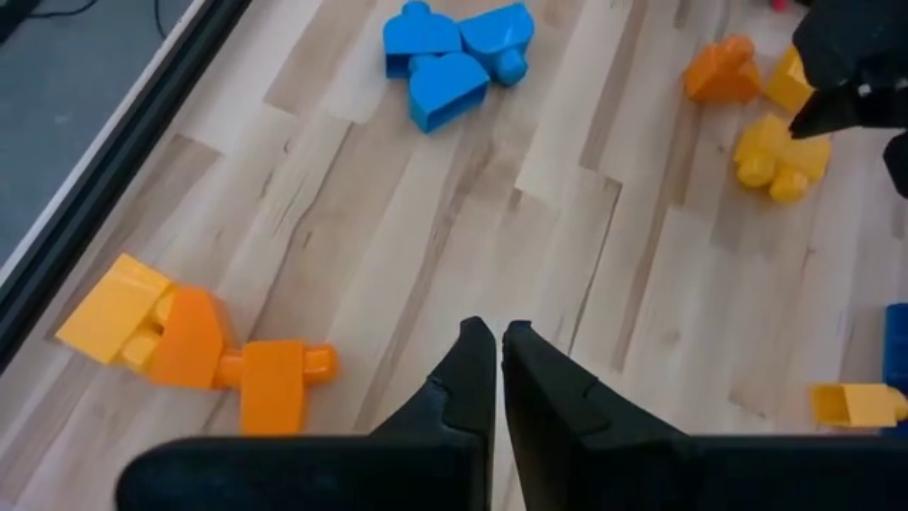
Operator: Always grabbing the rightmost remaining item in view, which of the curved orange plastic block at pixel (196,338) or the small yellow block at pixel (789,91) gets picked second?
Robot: The curved orange plastic block.
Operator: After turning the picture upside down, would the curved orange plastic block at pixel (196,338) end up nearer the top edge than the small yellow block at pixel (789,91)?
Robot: Yes.
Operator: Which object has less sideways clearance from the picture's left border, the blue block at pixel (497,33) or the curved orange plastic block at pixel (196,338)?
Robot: The curved orange plastic block.
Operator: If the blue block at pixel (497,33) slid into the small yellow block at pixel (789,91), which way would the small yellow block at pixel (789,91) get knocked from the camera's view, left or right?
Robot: Right.
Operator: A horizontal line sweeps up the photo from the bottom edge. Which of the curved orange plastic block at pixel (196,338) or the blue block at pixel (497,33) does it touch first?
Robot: The curved orange plastic block.
